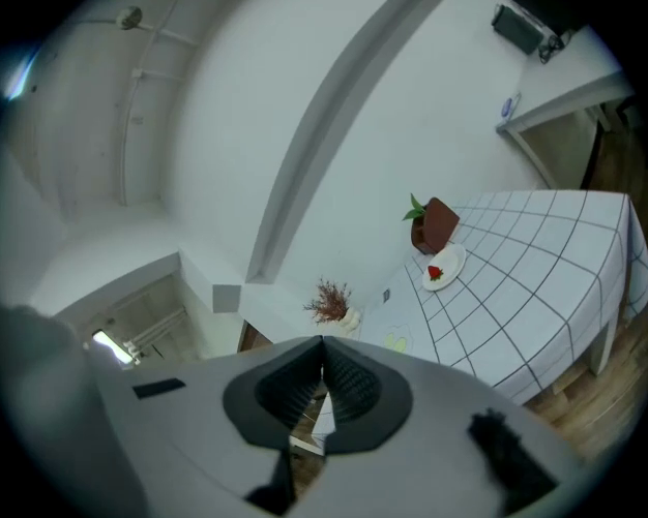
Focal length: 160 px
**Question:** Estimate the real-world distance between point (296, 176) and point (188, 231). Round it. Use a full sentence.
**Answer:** Measured in 3D, the distance from point (296, 176) to point (188, 231) is 45 inches.

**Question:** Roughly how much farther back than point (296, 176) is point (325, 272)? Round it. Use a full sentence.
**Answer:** Relative to the camera, point (325, 272) is deeper than point (296, 176) by 6 inches.

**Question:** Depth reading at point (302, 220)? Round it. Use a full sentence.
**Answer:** Point (302, 220) sits 34 inches from the camera.

